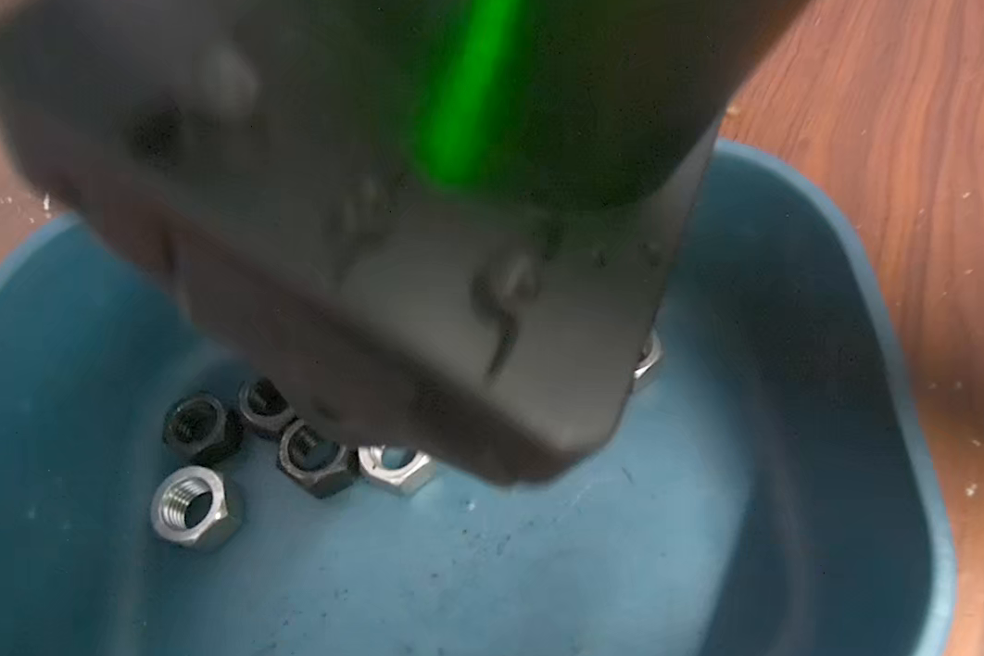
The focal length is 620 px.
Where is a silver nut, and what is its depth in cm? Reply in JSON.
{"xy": [197, 529], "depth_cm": 20.1}
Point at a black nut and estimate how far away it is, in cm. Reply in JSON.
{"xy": [203, 433], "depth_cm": 21.8}
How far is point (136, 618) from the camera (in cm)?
19.9
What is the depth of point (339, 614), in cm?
20.2
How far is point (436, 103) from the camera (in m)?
0.067
